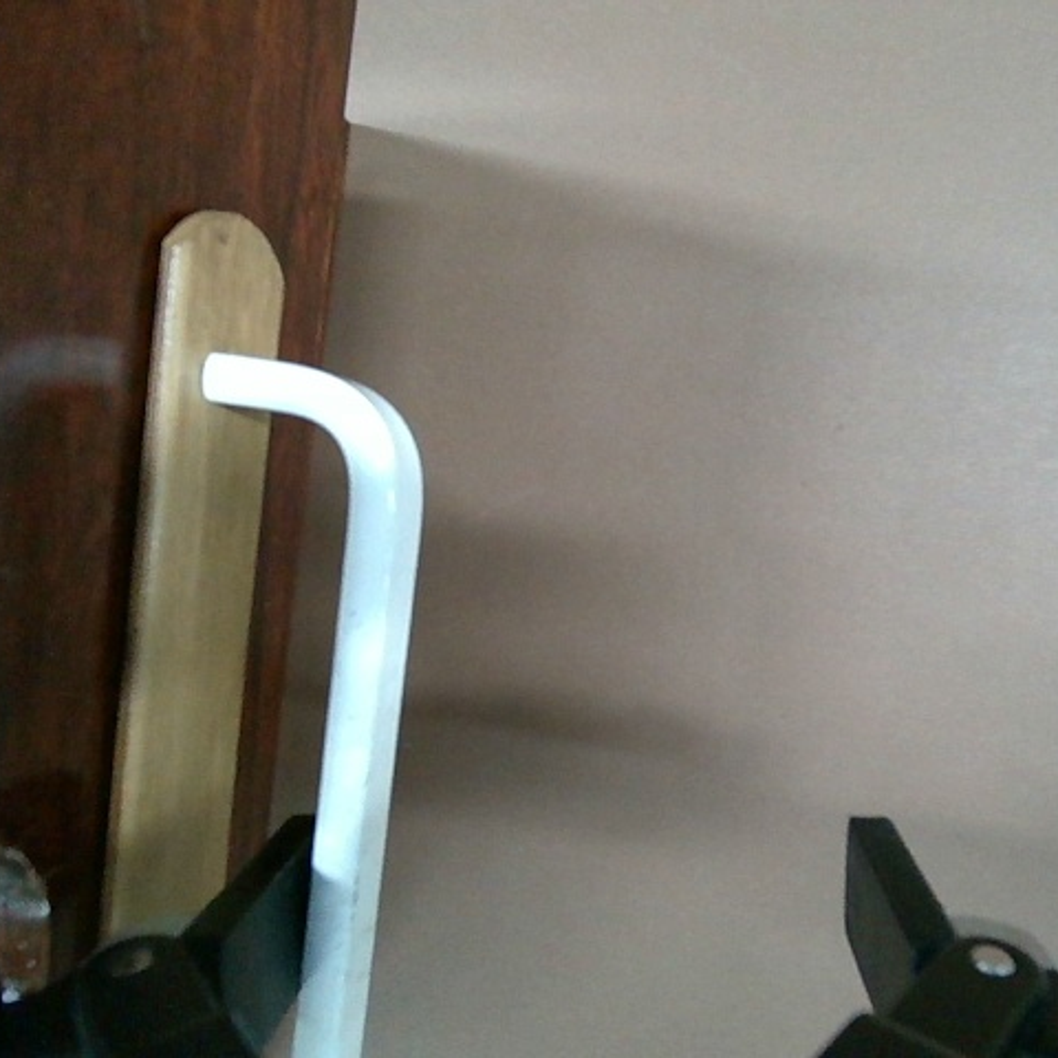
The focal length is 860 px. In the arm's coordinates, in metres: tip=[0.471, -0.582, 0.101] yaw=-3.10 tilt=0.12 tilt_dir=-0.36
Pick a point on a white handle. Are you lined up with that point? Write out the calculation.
White handle: at (366, 664)
Where the gripper would land: (655, 719)
Offset right in the image ≈ -0.027 m
Offset up in the image ≈ 0.045 m
Image right, in the arm's axes = (cos(yaw), sin(yaw)) = (cos(-3.10), sin(-3.10)) = (-0.999, -0.042)
Image up, in the arm's axes = (-sin(yaw), cos(yaw)) = (0.042, -0.999)
Move = offset right × image right + offset up × image up = -0.027 × (-0.999, -0.042) + 0.045 × (0.042, -0.999) = (0.029, -0.044) m
New position = tip + move = (0.471, -0.582) + (0.029, -0.044) = (0.500, -0.626) m
Length of the move = √(0.029² + (-0.044)²) = 0.053 m
Lined up (within 0.02 m)? 0.053 ≥ 0.02, so no
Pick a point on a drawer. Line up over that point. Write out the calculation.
Drawer: at (69, 441)
Where the gripper would land: (655, 719)
Offset right in the image ≈ -0.068 m
Offset up in the image ≈ 0.080 m
Image right, in the arm's axes = (cos(yaw), sin(yaw)) = (cos(-3.10), sin(-3.10)) = (-0.999, -0.042)
Image up, in the arm's axes = (-sin(yaw), cos(yaw)) = (0.042, -0.999)
Move = offset right × image right + offset up × image up = -0.068 × (-0.999, -0.042) + 0.080 × (0.042, -0.999) = (0.071, -0.077) m
New position = tip + move = (0.471, -0.582) + (0.071, -0.077) = (0.542, -0.659) m
Length of the move = √(0.071² + (-0.077)²) = 0.105 m
Lined up before the move (within 0.02 m)? 0.105 ≥ 0.02, so no
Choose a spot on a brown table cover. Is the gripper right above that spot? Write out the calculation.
Brown table cover: at (929, 441)
Where the gripper would land: (655, 719)
Offset right in the image ≈ 0.085 m
Offset up in the image ≈ 0.087 m
Image right, in the arm's axes = (cos(yaw), sin(yaw)) = (cos(-3.10), sin(-3.10)) = (-0.999, -0.042)
Image up, in the arm's axes = (-sin(yaw), cos(yaw)) = (0.042, -0.999)
Move = offset right × image right + offset up × image up = 0.085 × (-0.999, -0.042) + 0.087 × (0.042, -0.999) = (-0.081, -0.090) m
New position = tip + move = (0.471, -0.582) + (-0.081, -0.090) = (0.390, -0.672) m
Length of the move = √((-0.081)² + (-0.090)²) = 0.121 m
Lined up (within 0.02 m)? 0.121 ≥ 0.02, so no
